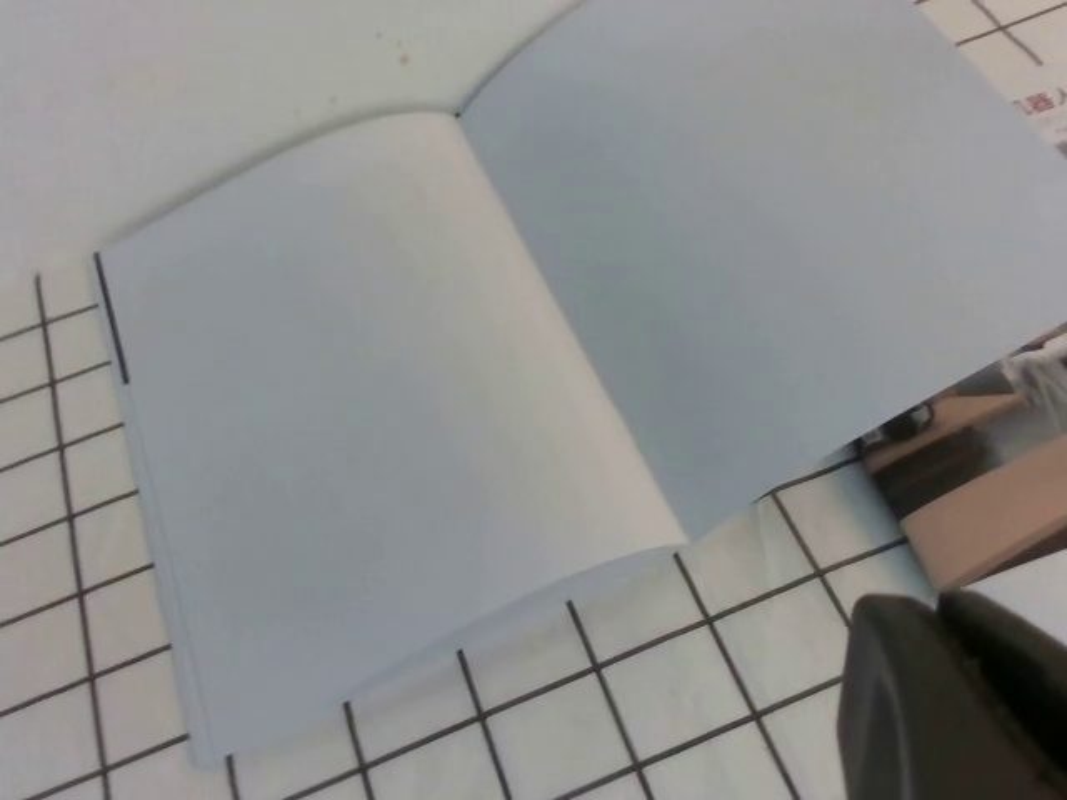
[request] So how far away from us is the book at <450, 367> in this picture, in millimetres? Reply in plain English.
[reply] In camera coordinates, the book at <450, 367> has a depth of 464 millimetres.
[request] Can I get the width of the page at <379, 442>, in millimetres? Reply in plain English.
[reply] The true width of the page at <379, 442> is 213 millimetres.
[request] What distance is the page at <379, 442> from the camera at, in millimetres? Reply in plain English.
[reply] The page at <379, 442> is at a depth of 449 millimetres.
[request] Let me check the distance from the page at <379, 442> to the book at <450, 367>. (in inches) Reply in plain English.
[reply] Taking depth into account, the page at <379, 442> and the book at <450, 367> are 2 inches apart.
